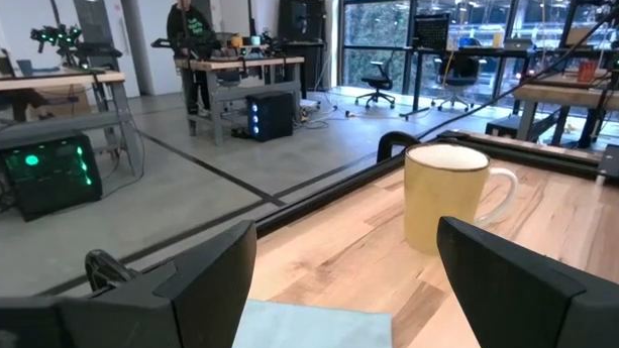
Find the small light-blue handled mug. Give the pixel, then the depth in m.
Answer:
not in the image
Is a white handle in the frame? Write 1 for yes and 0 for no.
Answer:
1
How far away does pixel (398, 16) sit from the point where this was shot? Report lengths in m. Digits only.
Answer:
4.8
